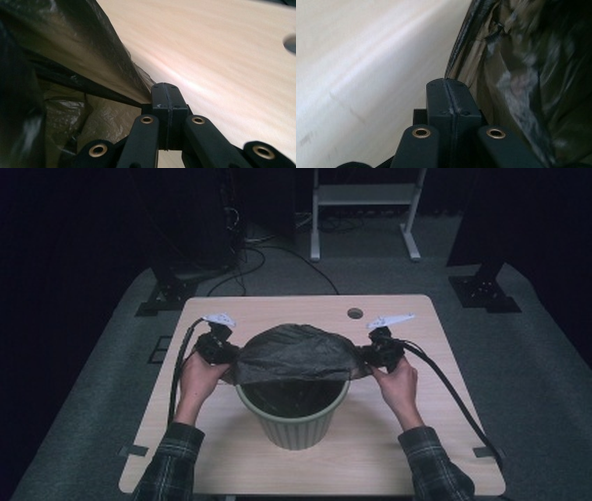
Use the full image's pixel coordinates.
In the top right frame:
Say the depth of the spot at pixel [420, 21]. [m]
Approx. 0.280m.
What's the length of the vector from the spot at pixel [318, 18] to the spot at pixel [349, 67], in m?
Approx. 0.074m.
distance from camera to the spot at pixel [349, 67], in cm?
Approx. 22.5cm.
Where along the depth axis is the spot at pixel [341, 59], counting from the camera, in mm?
Approx. 226mm.
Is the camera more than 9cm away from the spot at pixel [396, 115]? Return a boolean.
True
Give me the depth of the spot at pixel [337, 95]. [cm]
Approx. 20.8cm.
